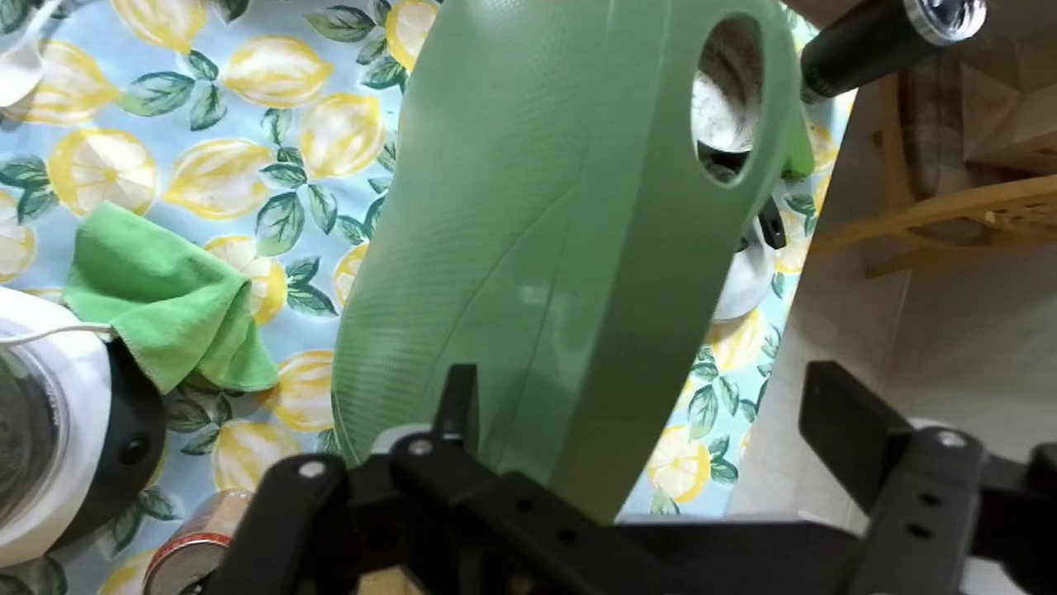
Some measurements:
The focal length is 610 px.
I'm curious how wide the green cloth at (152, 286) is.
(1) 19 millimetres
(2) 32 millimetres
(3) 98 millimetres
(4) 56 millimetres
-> 3
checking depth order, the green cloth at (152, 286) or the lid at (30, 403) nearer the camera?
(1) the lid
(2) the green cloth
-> 1
